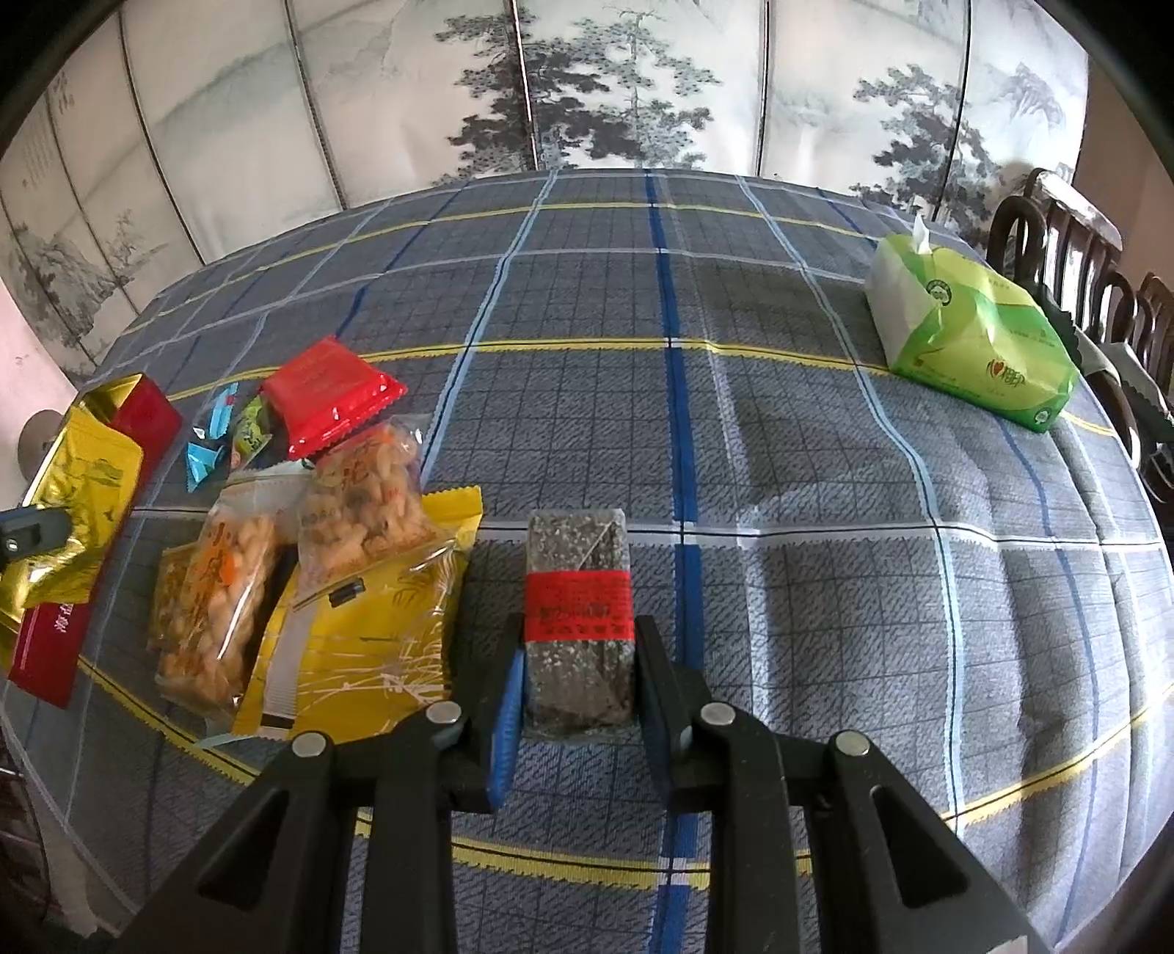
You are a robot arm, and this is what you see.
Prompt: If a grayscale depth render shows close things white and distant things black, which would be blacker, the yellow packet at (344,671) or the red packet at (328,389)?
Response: the red packet

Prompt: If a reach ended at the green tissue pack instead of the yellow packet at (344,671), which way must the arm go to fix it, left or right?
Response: left

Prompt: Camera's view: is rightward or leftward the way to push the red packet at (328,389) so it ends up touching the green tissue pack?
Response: rightward

